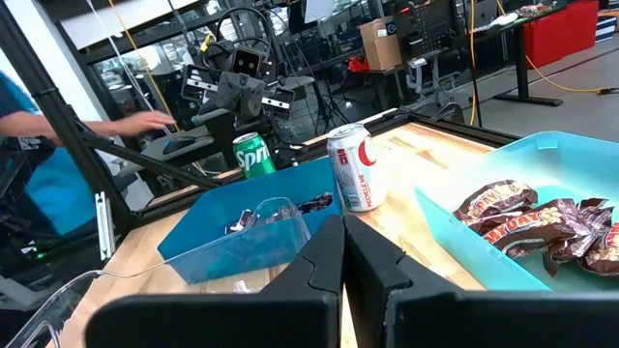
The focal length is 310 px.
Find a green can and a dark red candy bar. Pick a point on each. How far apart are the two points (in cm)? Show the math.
Green can: at (252, 155), depth ≈ 62.1 cm
Dark red candy bar: at (504, 196), depth ≈ 35.0 cm
Offset across the image ≈ 34.1 cm
Depth offset = 62.1 - 35.0 = 27.1 cm
Straight-line distance = sqrt(offset across the image^2 + depth offset^2) = sqrt(34.1^2 + 27.1^2) = 43.6 cm
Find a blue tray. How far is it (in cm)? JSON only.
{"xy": [564, 163], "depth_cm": 36.2}
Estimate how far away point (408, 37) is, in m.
2.343
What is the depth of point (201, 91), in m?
0.522
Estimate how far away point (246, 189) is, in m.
0.569
